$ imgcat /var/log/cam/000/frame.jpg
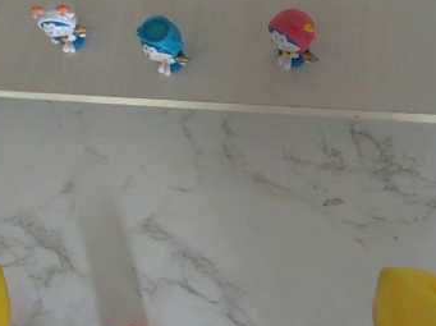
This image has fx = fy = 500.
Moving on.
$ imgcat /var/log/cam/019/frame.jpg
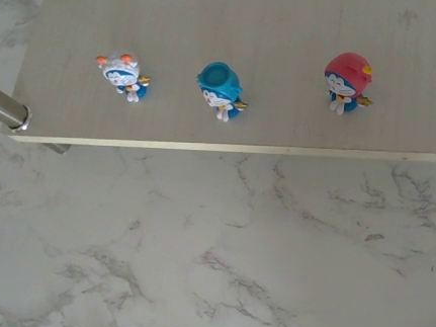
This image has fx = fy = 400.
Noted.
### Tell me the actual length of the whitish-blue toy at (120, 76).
45 mm.

